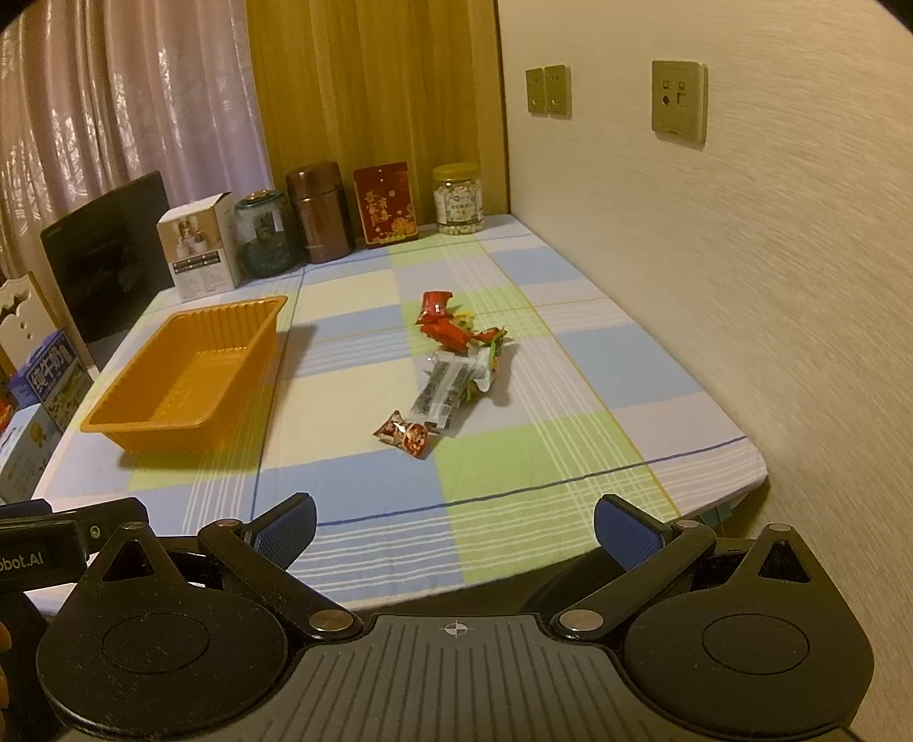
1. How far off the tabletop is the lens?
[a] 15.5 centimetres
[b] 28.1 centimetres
[b] 28.1 centimetres
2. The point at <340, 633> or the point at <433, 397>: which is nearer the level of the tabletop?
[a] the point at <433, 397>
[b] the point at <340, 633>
[a] the point at <433, 397>
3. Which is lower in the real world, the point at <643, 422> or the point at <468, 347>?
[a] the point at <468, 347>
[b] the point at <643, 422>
[b] the point at <643, 422>
